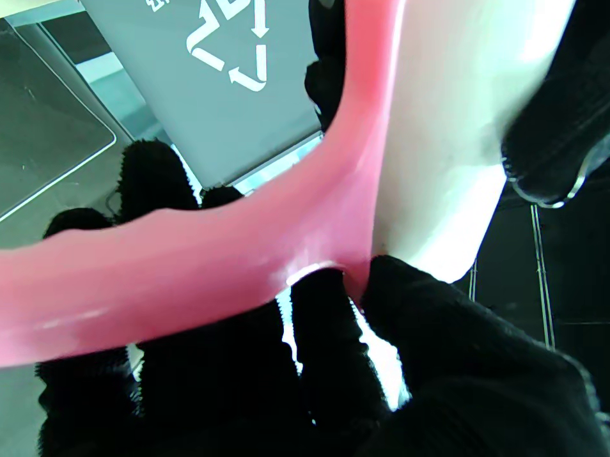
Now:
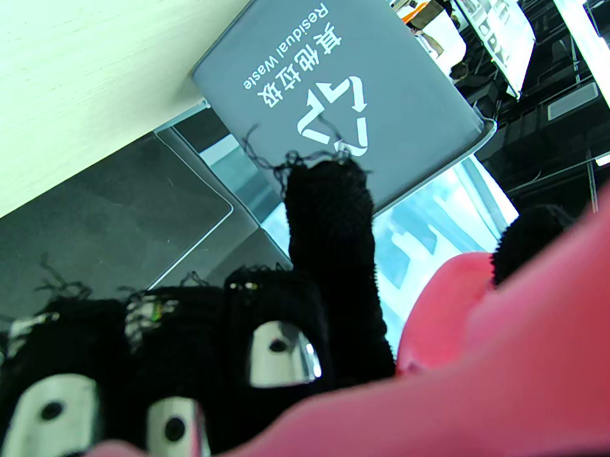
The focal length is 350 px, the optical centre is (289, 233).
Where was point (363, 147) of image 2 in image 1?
[261, 81]
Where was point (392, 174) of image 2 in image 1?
[291, 118]
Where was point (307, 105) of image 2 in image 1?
[199, 17]
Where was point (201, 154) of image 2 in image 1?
[77, 66]
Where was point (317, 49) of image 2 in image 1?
out of view
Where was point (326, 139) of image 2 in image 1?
[220, 65]
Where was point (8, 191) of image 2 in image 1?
out of view
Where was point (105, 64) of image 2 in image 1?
out of view
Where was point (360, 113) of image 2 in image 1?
[260, 39]
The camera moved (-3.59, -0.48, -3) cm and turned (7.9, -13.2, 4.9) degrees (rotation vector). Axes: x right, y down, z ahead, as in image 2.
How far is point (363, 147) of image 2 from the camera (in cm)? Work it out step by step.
Match in image 1: (261, 81)
Lens distortion: small
With the camera's turn undone = (261, 81) rotated by (-7.9, 13.2, -4.9) degrees = (331, 134)
Disparity in x = 331 - 363 = -32 px
Pixels from centre = 331 - 289 = 42 px
Depth = (focal length * move right - pixels from centre * move ahead) / disparity = (350 * (-3.59) - 42 * (-3)) / (-32) = (-1256.5 - (-126)) / (-32) = -1130.5 / (-32) = 35.3 cm
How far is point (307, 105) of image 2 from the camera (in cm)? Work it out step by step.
Match in image 1: (199, 17)
Lens distortion: small
With the camera's turn undone = (199, 17) rotated by (-7.9, 13.2, -4.9) degrees = (271, 89)
Disparity in x = 271 - 307 = -36 px
Pixels from centre = 271 - 289 = -18 px
Depth = (focal length * move right - pixels from centre * move ahead) / disparity = (350 * (-3.59) - (-18) * (-3)) / (-36) = (-1256.5 - 54) / (-36) = -1310.5 / (-36) = 36.4 cm
